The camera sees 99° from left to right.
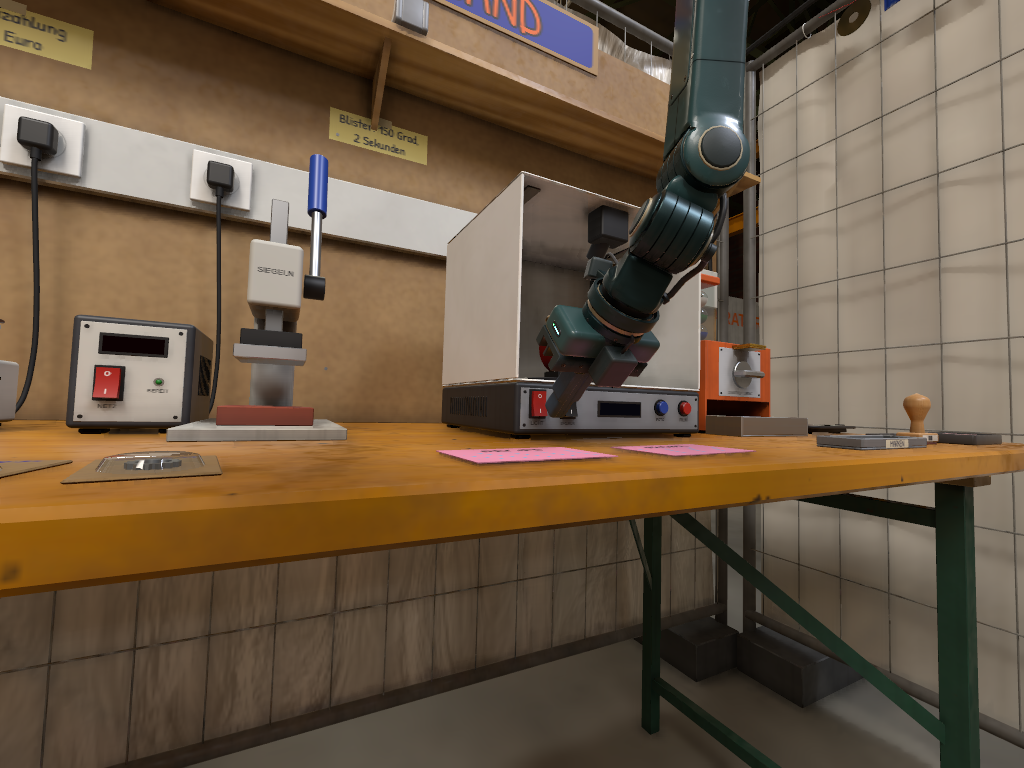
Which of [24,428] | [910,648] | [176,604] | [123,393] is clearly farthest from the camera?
[910,648]

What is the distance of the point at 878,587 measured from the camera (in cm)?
112.8

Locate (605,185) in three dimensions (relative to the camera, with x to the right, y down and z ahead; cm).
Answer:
(24.4, -51.8, 113.7)

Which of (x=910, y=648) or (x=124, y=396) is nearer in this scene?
(x=124, y=396)

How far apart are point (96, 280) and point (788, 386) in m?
1.67

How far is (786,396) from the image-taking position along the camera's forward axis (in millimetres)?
1380

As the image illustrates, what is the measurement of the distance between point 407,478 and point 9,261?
804 mm

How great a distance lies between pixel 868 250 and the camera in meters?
1.20

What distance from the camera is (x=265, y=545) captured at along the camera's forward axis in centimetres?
18.2

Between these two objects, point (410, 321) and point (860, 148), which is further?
point (860, 148)

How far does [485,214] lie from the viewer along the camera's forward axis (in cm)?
63.1

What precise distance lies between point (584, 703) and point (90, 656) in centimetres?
110.3

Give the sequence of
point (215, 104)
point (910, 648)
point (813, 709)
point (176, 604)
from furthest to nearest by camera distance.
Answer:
point (813, 709), point (910, 648), point (176, 604), point (215, 104)

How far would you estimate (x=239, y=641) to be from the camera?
86.8 cm

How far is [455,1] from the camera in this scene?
3.123 feet

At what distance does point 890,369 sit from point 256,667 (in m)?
1.64

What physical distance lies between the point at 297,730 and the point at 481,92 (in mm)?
1330

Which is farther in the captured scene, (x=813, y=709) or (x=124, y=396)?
(x=813, y=709)

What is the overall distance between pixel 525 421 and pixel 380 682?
0.83 m

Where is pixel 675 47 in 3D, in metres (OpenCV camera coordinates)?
(0.140, -0.289, 0.375)

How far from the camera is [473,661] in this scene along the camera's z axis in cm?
108.4

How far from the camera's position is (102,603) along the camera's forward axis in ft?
2.51

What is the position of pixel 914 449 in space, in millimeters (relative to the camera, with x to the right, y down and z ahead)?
(509, 83, 551)
